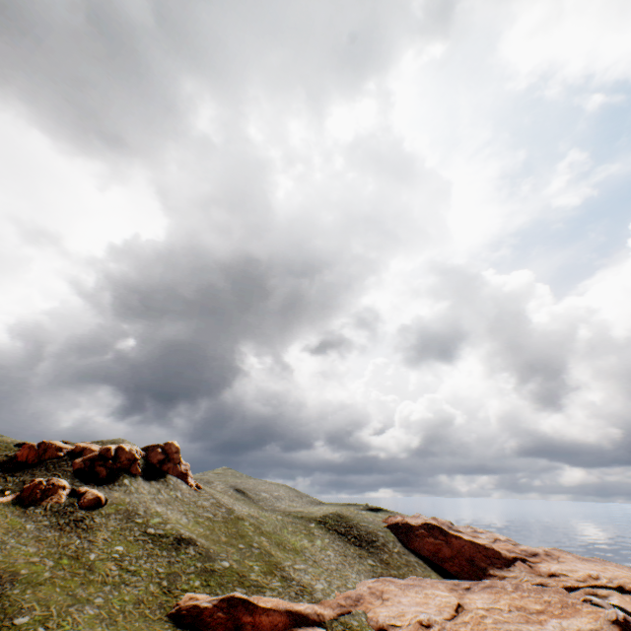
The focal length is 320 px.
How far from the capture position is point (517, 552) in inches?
2670

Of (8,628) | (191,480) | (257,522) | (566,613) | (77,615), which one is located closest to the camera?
(8,628)

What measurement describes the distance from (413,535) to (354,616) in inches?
1319

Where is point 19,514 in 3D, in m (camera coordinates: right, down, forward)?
(-41.94, 28.12, 44.66)

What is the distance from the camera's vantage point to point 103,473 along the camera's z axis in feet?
186

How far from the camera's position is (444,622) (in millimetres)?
36906

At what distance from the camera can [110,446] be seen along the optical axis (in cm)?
6147

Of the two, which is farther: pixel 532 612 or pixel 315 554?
pixel 315 554

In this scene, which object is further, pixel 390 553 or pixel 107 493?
pixel 390 553

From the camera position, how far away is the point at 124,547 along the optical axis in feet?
142

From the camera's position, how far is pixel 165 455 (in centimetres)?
6969

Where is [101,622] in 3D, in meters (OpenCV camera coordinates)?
(-21.05, 30.15, 30.97)

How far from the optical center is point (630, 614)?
43219 millimetres

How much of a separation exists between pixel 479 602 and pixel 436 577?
1272 centimetres

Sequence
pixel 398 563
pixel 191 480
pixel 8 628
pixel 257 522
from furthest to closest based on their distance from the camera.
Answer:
pixel 191 480 → pixel 257 522 → pixel 398 563 → pixel 8 628

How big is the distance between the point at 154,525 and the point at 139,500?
7.29 m

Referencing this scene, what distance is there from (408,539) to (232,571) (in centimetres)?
4157

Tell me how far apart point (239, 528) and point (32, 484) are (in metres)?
34.2

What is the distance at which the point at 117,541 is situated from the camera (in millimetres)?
44000

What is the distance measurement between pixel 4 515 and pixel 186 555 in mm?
25299

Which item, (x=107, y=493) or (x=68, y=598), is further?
(x=107, y=493)

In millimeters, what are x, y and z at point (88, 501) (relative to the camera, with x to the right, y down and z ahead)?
(-35115, 28717, 48750)

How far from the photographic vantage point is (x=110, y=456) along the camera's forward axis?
60031mm
